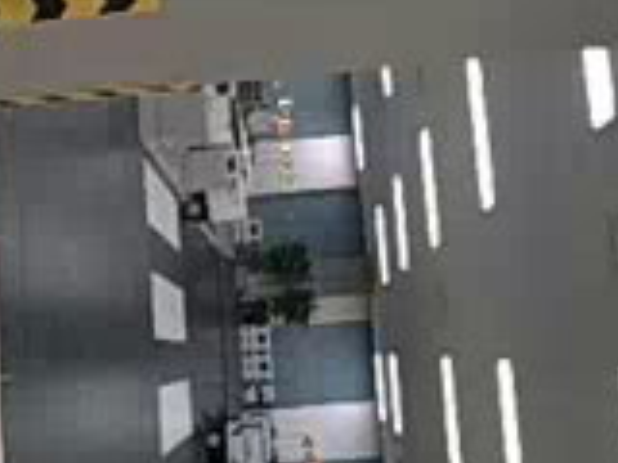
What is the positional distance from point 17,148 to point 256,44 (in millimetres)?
1545

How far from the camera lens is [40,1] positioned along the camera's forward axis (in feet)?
7.352

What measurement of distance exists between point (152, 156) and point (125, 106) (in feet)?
3.238

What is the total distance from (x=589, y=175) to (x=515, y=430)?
2.541 m

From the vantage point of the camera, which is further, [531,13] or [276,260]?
[276,260]

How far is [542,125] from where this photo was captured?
5.345m

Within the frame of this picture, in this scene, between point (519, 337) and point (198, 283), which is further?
point (198, 283)

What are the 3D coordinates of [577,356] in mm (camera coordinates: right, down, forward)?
(1536, 732, 4990)

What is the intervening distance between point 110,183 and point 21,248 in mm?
2064

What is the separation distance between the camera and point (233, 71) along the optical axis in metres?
2.866

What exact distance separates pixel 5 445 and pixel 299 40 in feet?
6.258

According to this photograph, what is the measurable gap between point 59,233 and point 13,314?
0.914 metres

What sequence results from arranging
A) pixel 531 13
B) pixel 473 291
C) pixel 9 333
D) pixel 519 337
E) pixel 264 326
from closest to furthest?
pixel 531 13
pixel 9 333
pixel 519 337
pixel 473 291
pixel 264 326

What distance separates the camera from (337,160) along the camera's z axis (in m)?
11.394

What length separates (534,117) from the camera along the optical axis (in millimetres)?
5517

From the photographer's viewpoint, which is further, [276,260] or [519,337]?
[276,260]

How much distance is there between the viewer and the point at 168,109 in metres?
7.343

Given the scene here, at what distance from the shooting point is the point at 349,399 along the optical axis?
436.45 inches

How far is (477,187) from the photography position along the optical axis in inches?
281.09

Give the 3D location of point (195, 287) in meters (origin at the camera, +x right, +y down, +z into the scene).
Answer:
(-1.327, 0.646, 9.531)

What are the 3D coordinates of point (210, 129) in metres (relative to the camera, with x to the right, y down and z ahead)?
(-0.944, -0.956, 7.867)

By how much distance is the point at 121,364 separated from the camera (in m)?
5.415

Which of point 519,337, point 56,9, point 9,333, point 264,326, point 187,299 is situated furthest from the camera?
point 264,326
